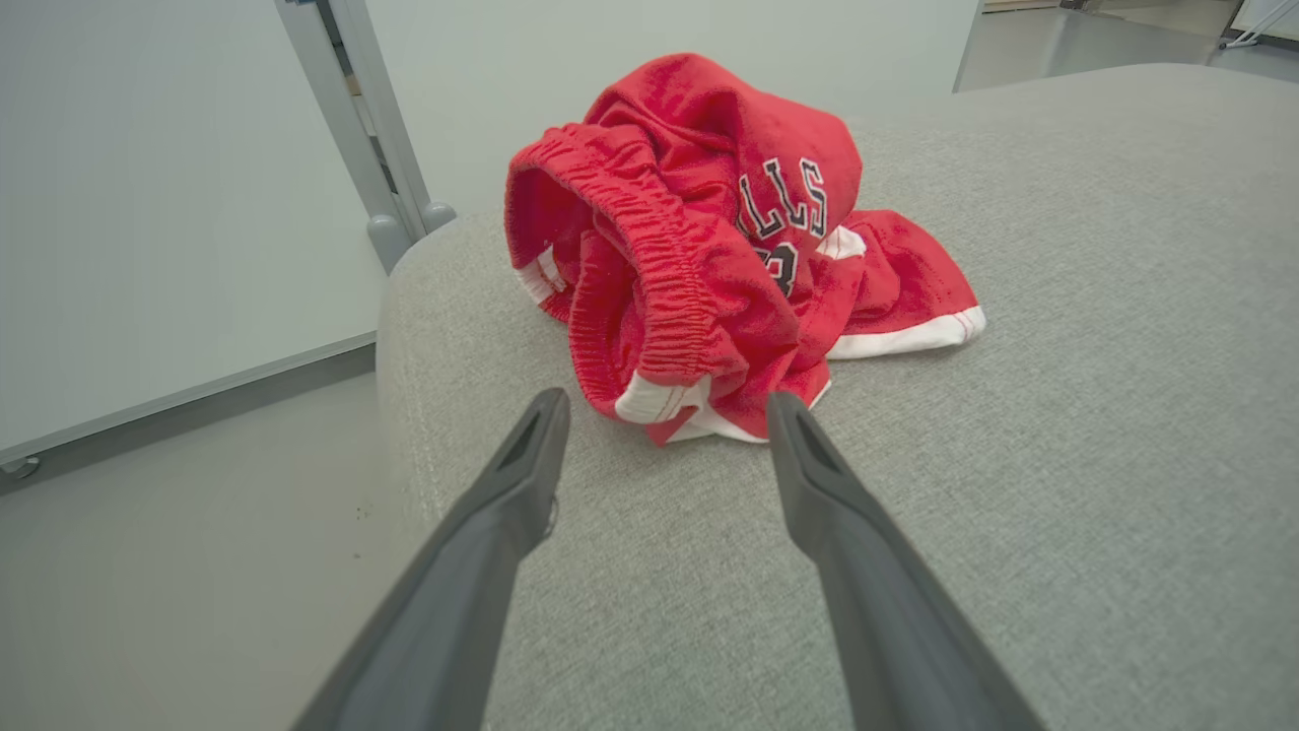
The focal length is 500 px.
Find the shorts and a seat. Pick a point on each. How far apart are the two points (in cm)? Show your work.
Shorts: pixel (701, 235), depth ≈ 15.4 cm
Seat: pixel (1066, 457), depth ≈ 16.7 cm
Offset in the image plane ≈ 14.7 cm
Depth offset = 16.7 - 15.4 = 1.3 cm
Distance = √(offset in the image plane² + depth offset²) = √(14.7² + 1.3²) = 14.8 cm
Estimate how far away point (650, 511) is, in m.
0.174
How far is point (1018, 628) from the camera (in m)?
0.132
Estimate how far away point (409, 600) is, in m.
0.064
